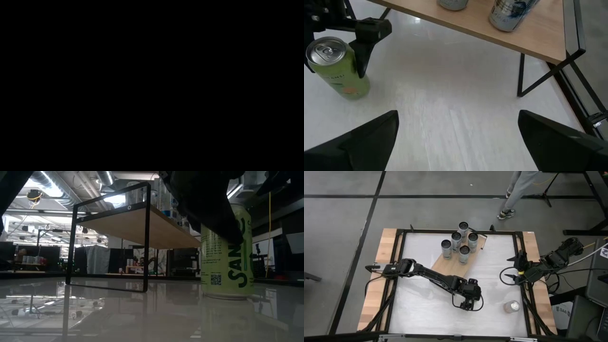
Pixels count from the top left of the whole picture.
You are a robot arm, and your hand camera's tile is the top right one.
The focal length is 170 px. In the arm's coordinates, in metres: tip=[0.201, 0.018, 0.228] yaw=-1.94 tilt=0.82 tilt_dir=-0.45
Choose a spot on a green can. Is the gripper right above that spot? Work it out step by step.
Green can: at (337, 68)
Where the gripper would land: (439, 154)
Offset right in the image ≈ -0.160 m
Offset up in the image ≈ 0.105 m
Image right, in the arm's axes = (cos(yaw), sin(yaw)) = (cos(-1.94), sin(-1.94)) = (-0.361, -0.933)
Image up, in the arm's axes = (-sin(yaw), cos(yaw)) = (0.933, -0.361)
Move = offset right · image right + offset up · image up = -0.160 · (-0.361, -0.933) + 0.105 · (0.933, -0.361) = (0.156, 0.111) m
Target = tip + move = (0.201, 0.018) + (0.156, 0.111) = (0.357, 0.129) m
Distance to move = √(0.156² + 0.111²) = 0.191 m
Lined up (within 0.02 m)? 0.191 ≥ 0.02, so no
